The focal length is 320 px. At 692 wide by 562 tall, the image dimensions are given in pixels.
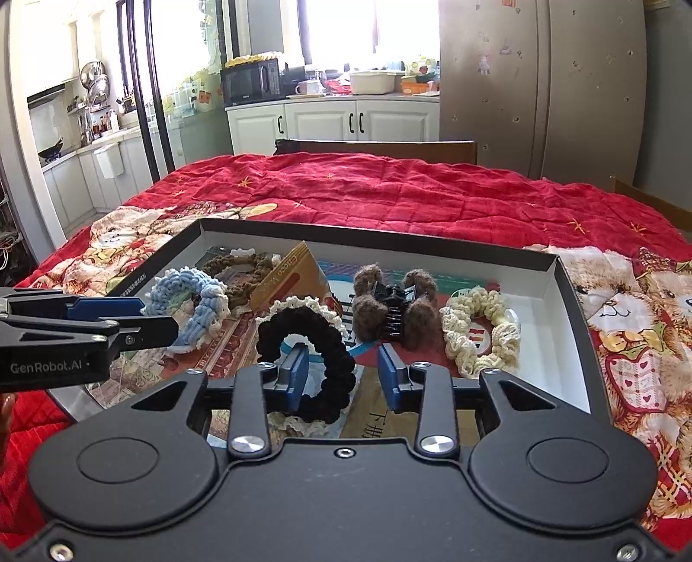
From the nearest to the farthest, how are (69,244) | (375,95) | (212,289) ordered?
1. (212,289)
2. (69,244)
3. (375,95)

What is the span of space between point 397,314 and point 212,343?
0.12 m

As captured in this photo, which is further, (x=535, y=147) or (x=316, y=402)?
(x=535, y=147)

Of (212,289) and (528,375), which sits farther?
(212,289)

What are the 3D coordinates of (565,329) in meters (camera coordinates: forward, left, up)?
(0.170, -0.142, -0.037)

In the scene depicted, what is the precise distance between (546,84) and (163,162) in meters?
2.03

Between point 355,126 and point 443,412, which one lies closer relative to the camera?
point 443,412

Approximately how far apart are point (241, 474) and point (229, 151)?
2411 millimetres

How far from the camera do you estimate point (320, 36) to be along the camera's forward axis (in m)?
1.81

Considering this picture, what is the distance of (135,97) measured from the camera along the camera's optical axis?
4.322 ft

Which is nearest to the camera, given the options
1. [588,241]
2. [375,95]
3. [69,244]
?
[588,241]

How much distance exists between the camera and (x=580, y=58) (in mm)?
773

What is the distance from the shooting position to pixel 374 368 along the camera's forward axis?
182mm

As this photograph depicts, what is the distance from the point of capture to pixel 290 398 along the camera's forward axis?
0.295 feet

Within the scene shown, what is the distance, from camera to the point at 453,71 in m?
1.03

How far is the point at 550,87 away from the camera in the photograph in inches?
35.53

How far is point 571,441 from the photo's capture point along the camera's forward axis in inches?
1.85

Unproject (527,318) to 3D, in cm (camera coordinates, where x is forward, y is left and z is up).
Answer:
(20.0, -13.0, -3.3)

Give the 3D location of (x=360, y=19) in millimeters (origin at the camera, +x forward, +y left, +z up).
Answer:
(1653, -107, 1677)

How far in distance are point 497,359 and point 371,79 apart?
1.80 meters

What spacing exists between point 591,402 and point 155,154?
210.7 cm

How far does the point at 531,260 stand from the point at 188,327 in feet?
0.81

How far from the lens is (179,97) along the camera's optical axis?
164.8cm
